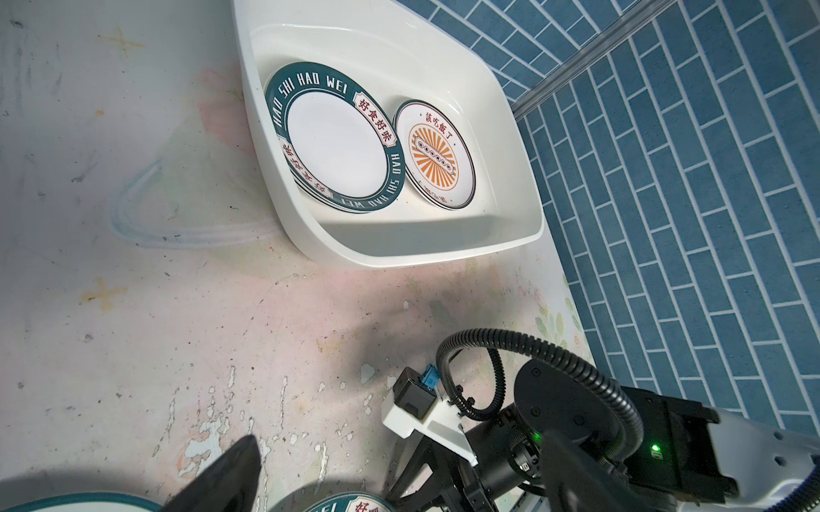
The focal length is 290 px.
Estimate the gripper-frame move that brings the fingertips to the plate near 340,144. Tell me briefly.

7.5 centimetres to the left, 6.2 centimetres up and 31.7 centimetres forward to reach the plate near 340,144.

